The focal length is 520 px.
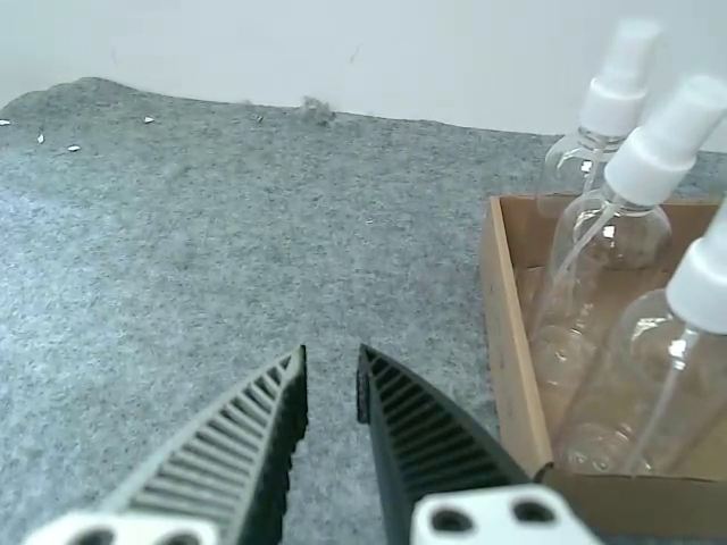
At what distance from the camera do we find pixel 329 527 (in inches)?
8.35

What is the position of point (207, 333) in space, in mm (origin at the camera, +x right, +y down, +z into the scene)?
(-77, 33, 269)

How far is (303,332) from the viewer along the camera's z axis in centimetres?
27.3

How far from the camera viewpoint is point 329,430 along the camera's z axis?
0.236 m

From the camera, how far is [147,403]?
0.243m

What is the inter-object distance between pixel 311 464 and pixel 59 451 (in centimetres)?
11.2

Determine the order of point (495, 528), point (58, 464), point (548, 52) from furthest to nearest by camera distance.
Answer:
point (548, 52) > point (58, 464) > point (495, 528)

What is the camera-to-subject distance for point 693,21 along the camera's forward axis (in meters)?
0.383

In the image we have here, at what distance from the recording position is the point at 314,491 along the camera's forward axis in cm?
22.2

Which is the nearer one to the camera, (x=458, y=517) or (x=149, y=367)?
(x=458, y=517)

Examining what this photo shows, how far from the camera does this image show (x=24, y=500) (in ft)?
0.699

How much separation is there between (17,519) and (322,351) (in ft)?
0.479

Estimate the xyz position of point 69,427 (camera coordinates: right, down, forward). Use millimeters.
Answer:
(-130, 71, 235)

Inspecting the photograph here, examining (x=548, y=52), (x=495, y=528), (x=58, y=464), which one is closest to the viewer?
(x=495, y=528)

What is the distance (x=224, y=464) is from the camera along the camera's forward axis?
0.089 m

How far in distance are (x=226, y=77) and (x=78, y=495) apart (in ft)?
1.201

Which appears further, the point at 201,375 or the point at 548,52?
the point at 548,52

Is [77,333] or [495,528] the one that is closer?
[495,528]

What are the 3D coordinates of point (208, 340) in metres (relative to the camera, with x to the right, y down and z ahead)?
(-0.075, 0.036, 0.266)

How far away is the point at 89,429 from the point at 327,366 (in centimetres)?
11.3

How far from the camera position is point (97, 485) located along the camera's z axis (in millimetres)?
219

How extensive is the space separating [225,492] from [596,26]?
1.409ft

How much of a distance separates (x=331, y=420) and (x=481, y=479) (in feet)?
0.521
